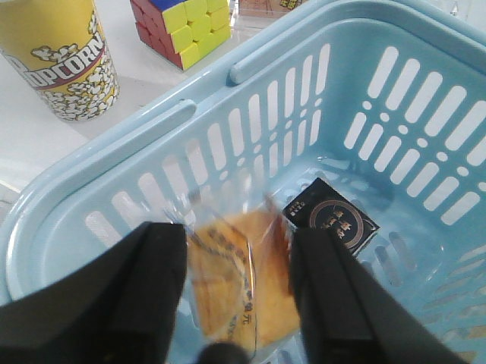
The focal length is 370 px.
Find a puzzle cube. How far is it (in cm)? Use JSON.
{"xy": [183, 30], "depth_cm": 44.5}
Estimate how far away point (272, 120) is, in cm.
30.5
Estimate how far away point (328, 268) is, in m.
0.095
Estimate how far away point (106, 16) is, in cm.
54.9
